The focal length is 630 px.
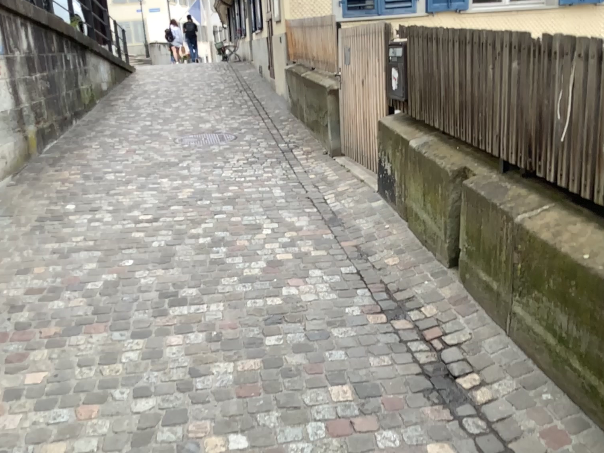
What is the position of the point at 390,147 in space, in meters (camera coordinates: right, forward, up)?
(0.63, 4.43, 0.56)

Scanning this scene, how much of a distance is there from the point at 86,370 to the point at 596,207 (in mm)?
2183

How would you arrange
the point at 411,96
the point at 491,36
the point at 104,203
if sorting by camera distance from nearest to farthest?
1. the point at 491,36
2. the point at 411,96
3. the point at 104,203

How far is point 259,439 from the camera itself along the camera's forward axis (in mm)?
2219

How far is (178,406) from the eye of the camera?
2.42m

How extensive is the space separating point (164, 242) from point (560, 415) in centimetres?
272

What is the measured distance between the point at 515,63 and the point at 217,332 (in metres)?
1.81

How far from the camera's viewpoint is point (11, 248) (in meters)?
4.10

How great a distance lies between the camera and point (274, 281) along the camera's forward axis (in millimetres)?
3518

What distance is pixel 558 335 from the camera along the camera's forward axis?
2326mm

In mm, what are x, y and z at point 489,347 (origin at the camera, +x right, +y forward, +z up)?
(802, 2682, -517)

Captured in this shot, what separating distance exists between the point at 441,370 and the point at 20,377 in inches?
69.2

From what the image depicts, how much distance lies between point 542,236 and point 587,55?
0.67m

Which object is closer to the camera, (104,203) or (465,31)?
(465,31)

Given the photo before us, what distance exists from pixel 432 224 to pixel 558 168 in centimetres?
122

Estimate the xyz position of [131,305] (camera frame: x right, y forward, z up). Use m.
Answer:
(-0.89, 3.28, -0.41)

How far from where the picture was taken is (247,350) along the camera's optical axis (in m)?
2.81

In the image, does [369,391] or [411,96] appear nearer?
[369,391]

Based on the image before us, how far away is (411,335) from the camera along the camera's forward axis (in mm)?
2876

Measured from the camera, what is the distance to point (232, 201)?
4.97 m

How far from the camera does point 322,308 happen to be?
318 cm

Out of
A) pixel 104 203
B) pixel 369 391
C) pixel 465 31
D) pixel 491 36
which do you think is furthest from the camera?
pixel 104 203
